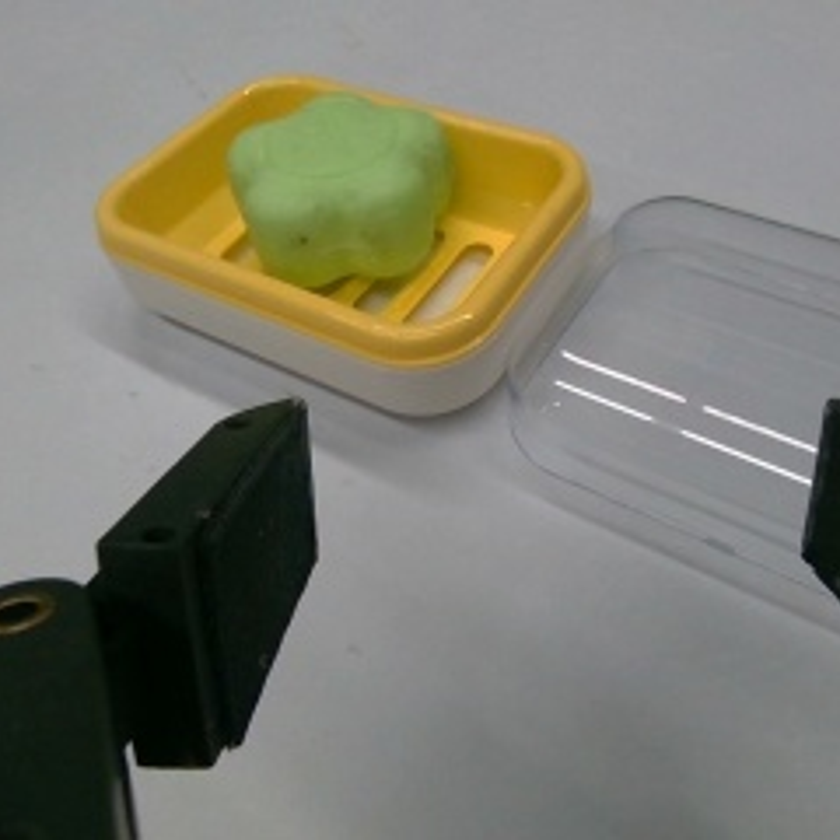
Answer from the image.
Is the measured width of the green flower-shaped soap bar below 8 cm?
A. Yes B. No
A
Relative to the photo, should the green flower-shaped soap bar be pushed down or up so it arrives at the yellow soap dish located at [400, 341]?
A. down B. up
A
